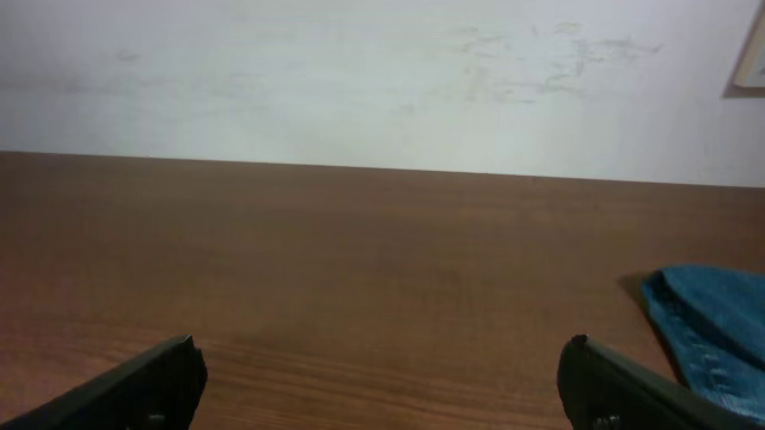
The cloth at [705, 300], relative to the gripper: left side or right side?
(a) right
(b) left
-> a
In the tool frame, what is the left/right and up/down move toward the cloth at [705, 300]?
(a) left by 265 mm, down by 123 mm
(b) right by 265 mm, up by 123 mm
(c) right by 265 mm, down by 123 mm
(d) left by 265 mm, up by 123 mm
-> c
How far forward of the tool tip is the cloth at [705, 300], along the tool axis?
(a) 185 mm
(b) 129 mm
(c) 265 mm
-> a
